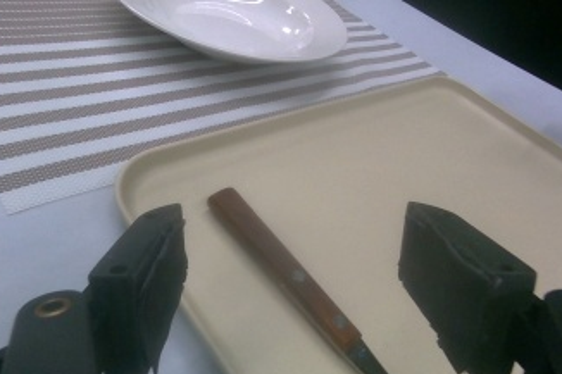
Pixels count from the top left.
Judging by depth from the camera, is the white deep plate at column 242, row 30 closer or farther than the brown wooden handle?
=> Farther.
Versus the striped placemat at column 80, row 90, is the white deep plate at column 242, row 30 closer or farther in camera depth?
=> Farther.
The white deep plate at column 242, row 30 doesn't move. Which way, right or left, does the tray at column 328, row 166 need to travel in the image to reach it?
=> Left.
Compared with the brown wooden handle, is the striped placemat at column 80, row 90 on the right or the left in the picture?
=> Left.
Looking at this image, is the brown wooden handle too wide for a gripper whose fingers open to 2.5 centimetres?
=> No.
